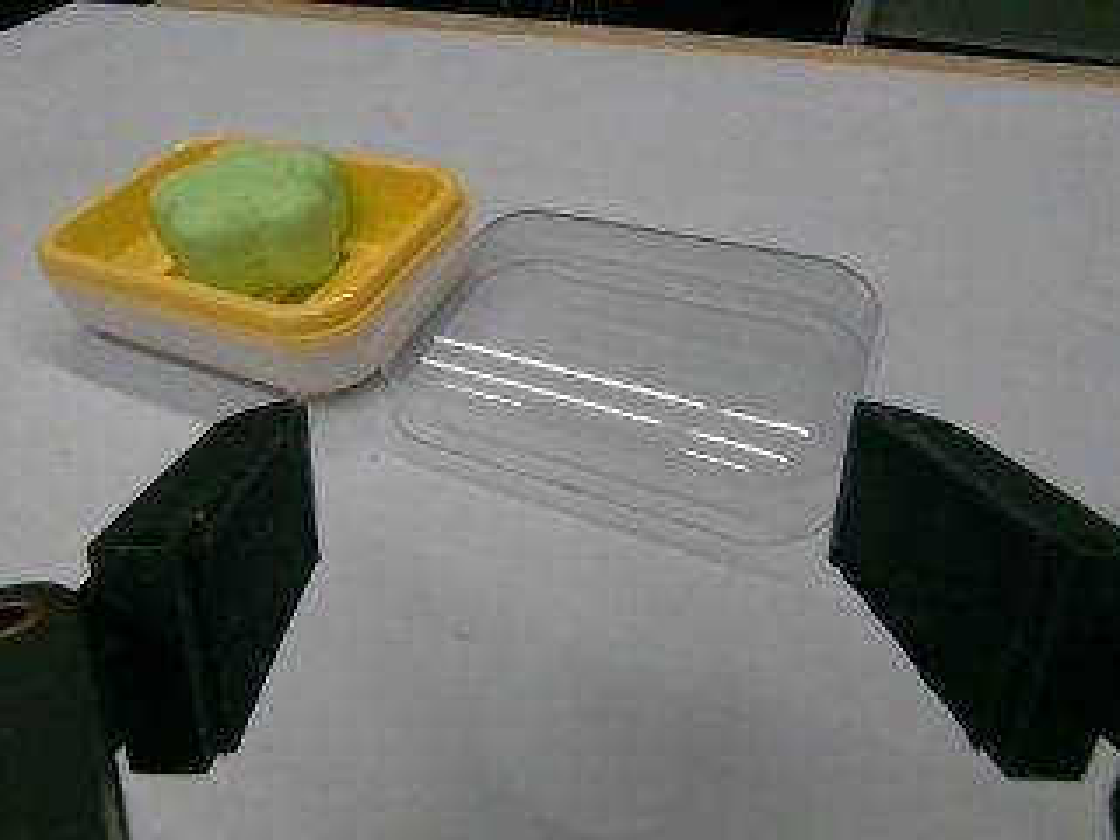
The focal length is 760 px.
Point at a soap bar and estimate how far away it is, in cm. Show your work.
Location: (250, 208)
Edges: (152, 217), (348, 217)
Apparent size = 348 - 152 = 196 px
True size: about 6.2 cm
Depth = focal length * true size / apparent size = 760 * 6.2 / 196 = 24.0 cm
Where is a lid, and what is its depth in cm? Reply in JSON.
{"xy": [631, 365], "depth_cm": 23.3}
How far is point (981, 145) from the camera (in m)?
0.308
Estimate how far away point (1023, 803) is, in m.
0.141
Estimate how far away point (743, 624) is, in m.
0.171
